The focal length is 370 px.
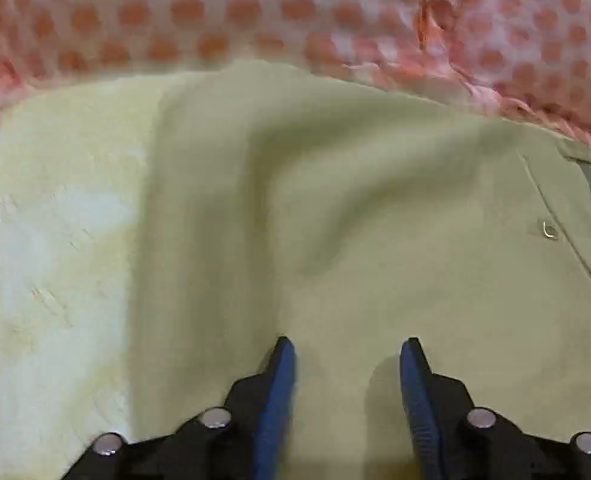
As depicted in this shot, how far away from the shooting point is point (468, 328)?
139 millimetres

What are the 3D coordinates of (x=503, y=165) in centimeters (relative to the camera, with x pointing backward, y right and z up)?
(-20.5, 13.0, 5.0)

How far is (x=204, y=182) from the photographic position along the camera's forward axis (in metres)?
0.170

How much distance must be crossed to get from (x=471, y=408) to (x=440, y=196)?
12.5cm

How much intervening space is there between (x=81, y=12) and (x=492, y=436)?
0.356m

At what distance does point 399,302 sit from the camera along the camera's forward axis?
0.472 feet

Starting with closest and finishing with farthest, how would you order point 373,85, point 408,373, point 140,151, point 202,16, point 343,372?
point 408,373 → point 343,372 → point 140,151 → point 202,16 → point 373,85

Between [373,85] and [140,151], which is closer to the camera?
[140,151]

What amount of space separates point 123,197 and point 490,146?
221 mm

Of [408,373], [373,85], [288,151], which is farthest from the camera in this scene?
[373,85]

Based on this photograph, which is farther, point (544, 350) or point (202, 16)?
point (202, 16)

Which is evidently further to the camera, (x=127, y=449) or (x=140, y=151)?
(x=140, y=151)

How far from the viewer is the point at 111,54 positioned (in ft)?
0.837

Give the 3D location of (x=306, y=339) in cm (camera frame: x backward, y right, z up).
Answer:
(-13.1, 0.4, -3.6)

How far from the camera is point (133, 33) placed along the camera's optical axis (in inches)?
9.73

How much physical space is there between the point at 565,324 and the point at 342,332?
0.380 feet

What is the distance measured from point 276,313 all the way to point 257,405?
51 mm

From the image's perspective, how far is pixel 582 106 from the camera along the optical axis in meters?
0.339

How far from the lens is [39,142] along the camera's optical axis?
0.661ft

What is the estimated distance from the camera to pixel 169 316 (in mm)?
133

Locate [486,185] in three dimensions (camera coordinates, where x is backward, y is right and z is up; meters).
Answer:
(-0.192, 0.109, 0.033)

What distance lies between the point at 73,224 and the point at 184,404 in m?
0.108

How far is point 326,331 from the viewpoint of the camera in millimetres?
134
